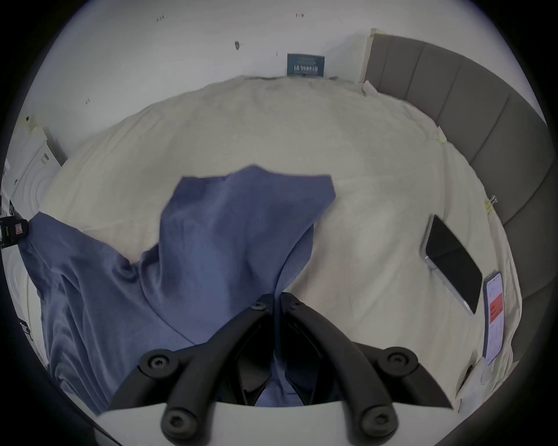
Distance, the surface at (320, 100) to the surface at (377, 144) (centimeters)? 19.8 centimeters
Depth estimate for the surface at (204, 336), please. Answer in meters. 0.102 meters
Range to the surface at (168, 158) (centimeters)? 21.0 centimeters
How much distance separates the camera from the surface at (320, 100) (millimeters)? 308 millimeters
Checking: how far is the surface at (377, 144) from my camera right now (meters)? 0.212 meters
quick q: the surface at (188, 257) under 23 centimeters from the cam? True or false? True
